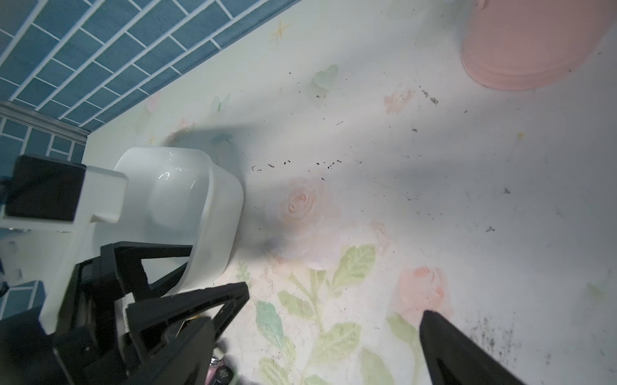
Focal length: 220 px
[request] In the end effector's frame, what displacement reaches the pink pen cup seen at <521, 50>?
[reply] In gripper coordinates, the offset from the fingertips to the pink pen cup seen at <521, 50> is 16.2 centimetres right, 11.0 centimetres up and 13.9 centimetres forward.
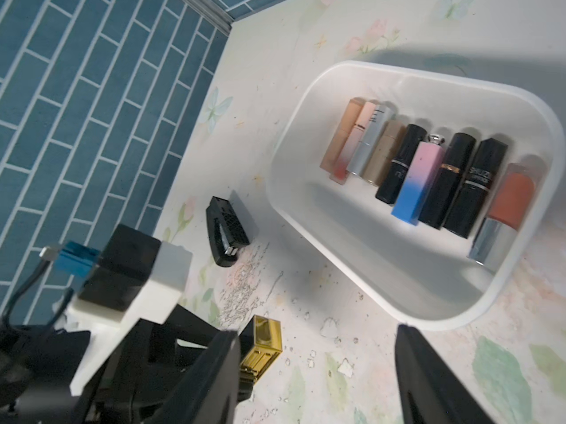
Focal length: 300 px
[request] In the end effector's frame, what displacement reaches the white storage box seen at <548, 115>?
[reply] In gripper coordinates, the offset from the fingertips to the white storage box seen at <548, 115> is 14.6 centimetres right, 3.3 centimetres up and 11.8 centimetres forward.
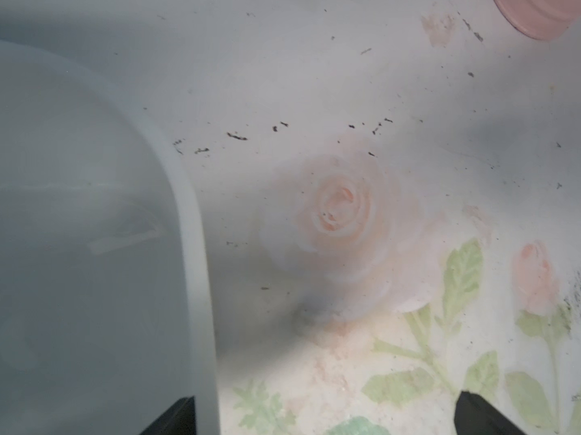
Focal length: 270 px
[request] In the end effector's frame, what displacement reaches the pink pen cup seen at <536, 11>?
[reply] In gripper coordinates, the offset from the fingertips to the pink pen cup seen at <536, 11> is 15.3 centimetres right, 14.1 centimetres up and 18.8 centimetres forward.
